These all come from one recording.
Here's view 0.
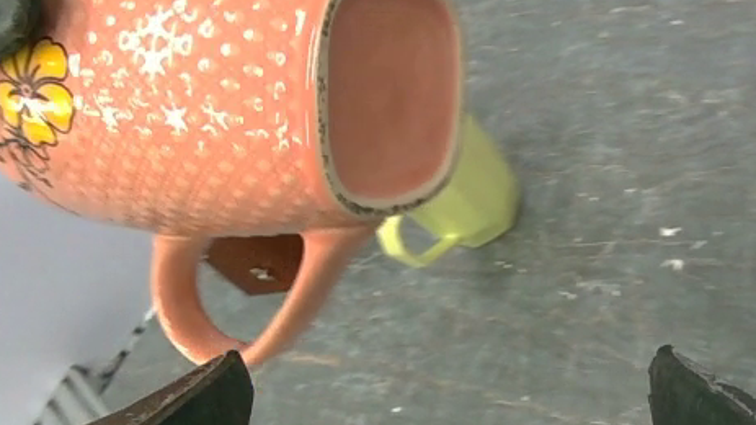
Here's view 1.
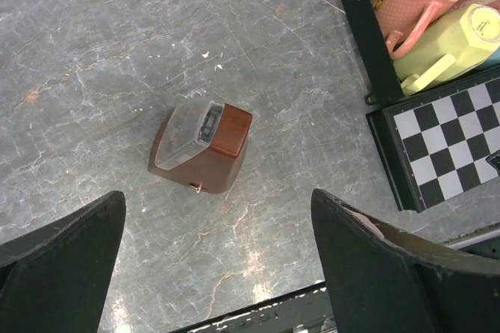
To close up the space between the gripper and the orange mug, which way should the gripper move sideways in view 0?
left
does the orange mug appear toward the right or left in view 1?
right
